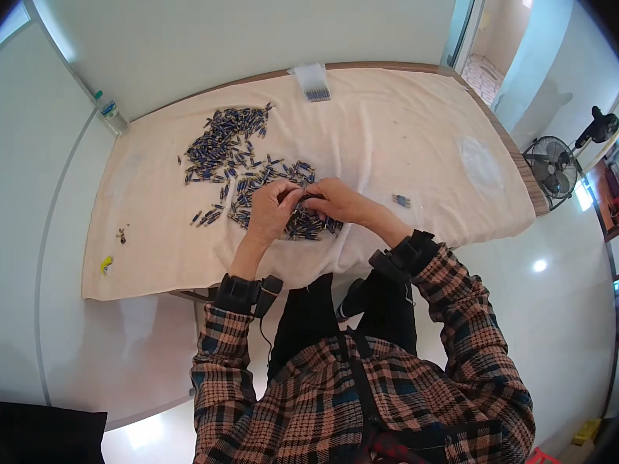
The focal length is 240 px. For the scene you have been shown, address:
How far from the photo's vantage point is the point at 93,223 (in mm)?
511

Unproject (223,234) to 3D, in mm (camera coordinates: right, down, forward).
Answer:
(-171, 4, 452)

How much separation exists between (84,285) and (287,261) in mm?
606

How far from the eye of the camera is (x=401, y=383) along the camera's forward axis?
23.2 centimetres

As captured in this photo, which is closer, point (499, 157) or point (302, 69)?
point (499, 157)

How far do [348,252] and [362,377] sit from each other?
235 millimetres

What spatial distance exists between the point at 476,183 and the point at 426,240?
0.297m

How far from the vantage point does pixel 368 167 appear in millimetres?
498

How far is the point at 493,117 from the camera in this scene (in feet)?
1.889

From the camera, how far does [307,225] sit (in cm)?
45.0

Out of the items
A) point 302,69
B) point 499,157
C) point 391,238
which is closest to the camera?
point 391,238

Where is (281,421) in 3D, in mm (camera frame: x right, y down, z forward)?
(-32, 234, 224)

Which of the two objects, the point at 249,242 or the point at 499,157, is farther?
the point at 499,157

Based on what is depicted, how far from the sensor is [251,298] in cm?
35.2

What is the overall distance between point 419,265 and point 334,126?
0.398 m

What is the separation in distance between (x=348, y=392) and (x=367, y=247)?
26.9 centimetres

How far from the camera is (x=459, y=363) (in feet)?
0.752

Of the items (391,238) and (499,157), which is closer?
(391,238)

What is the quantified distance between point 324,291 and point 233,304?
40.1 cm

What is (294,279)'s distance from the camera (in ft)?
1.401

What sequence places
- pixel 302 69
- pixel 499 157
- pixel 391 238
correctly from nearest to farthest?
1. pixel 391 238
2. pixel 499 157
3. pixel 302 69

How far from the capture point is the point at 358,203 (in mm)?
346

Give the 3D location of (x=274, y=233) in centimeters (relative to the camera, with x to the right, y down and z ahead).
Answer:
(-5.3, 0.2, 35.9)
